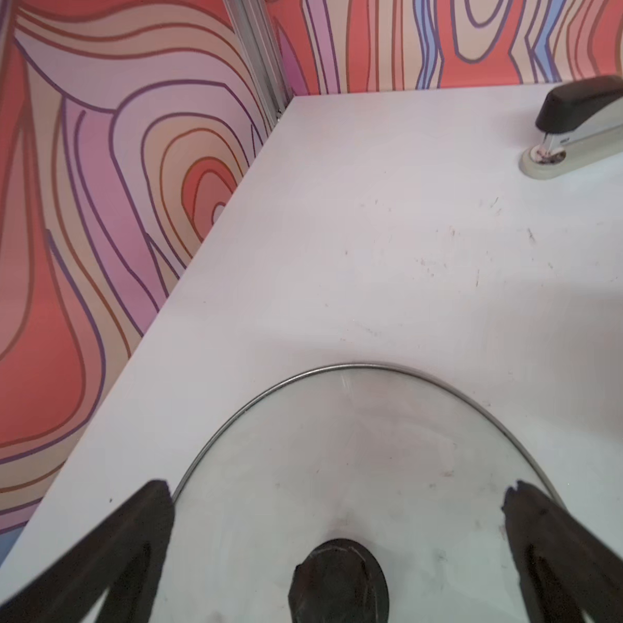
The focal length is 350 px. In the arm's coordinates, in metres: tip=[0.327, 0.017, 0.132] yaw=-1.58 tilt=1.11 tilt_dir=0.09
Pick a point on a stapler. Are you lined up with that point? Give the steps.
Stapler: pixel (603, 115)
Spot straight below the gripper: (386, 543)
Error right in the picture: about 0.193 m
Error up in the picture: about 0.253 m
Picture right, in the arm's axes = (cos(yaw), sin(yaw)) = (cos(-1.58), sin(-1.58)) = (-0.009, -1.000)
Picture up, in the arm's axes = (-sin(yaw), cos(yaw)) = (1.000, -0.009)
Move = error right * picture right + error up * picture up = 0.193 * (-0.009, -1.000) + 0.253 * (1.000, -0.009) = (0.251, -0.195) m
Goal = tip + move = (0.327, 0.017) + (0.251, -0.195) = (0.578, -0.178) m
Distance to move = sqrt(0.251^2 + (-0.195)^2) = 0.318 m
Lined up (within 0.02 m)? 0.318 >= 0.02, so no
